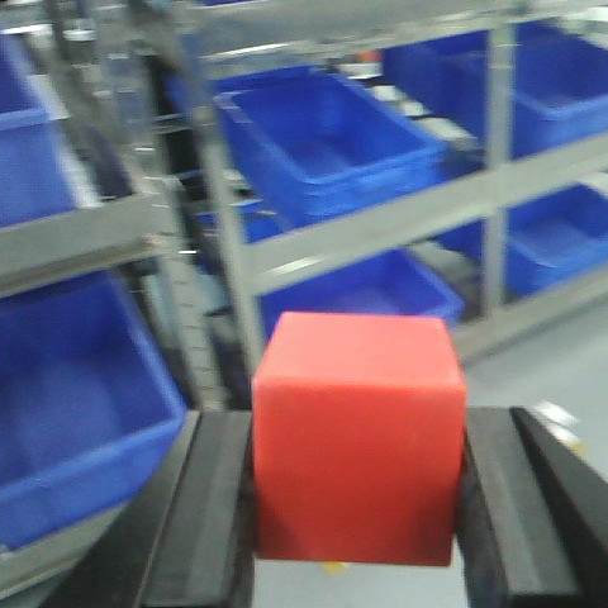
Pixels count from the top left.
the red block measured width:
3.4 cm
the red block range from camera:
9.8 cm
